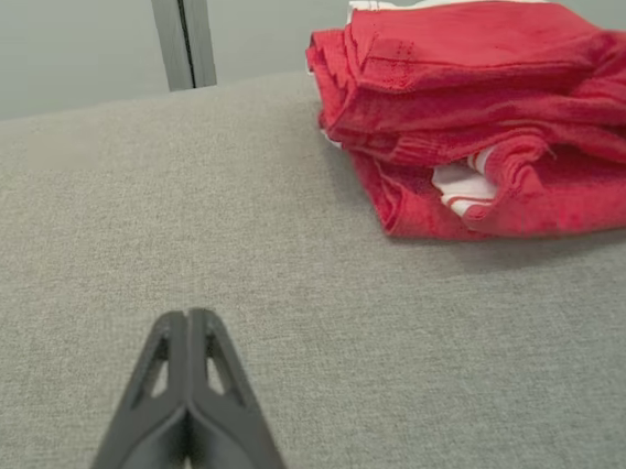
Input: depth from camera for pixel (397,317)
Measure in cm. No need to be exact. Reply in plain English.
Output: Seen from the camera, pixel (397,317) lies at a depth of 24 cm.
Input: depth from camera for pixel (69,202)
Measure in cm. No need to be exact. Reply in plain English.
Output: Seen from the camera, pixel (69,202) lies at a depth of 32 cm.
Input: depth from camera for the garment at pixel (543,123)
Measure in cm. No need to be exact. Reply in plain English.
Output: Seen from the camera, the garment at pixel (543,123) lies at a depth of 25 cm.
Input: depth from camera for pixel (73,127)
Measure in cm. No need to be exact. Reply in plain English.
Output: Seen from the camera, pixel (73,127) lies at a depth of 42 cm.
Input: depth from camera for pixel (277,238)
Measure in cm. No need to be exact. Reply in plain English.
Output: Seen from the camera, pixel (277,238) lies at a depth of 28 cm.
Input: depth from camera for pixel (387,117)
Measure in cm. No need to be exact. Reply in plain English.
Output: Seen from the camera, pixel (387,117) lies at a depth of 26 cm.
Input: Compare the depth of pixel (238,241) and pixel (550,322). Which is farther? Reply in plain English.
Output: Given pixel (238,241) and pixel (550,322), the farther one from the lens is pixel (238,241).
